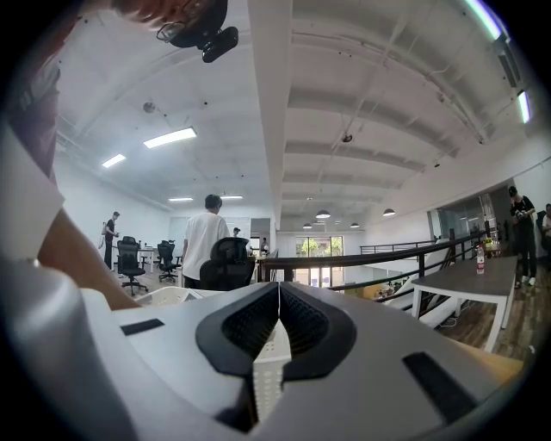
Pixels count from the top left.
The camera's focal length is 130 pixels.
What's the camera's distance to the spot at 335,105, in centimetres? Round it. Somewhere near 198 centimetres.
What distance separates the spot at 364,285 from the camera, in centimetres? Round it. Depth: 89 centimetres.
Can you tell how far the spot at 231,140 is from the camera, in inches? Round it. Roughly 122 inches from the viewpoint.
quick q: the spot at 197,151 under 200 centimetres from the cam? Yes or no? no
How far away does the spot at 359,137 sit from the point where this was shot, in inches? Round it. It's 114 inches away.
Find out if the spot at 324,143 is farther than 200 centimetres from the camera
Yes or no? yes
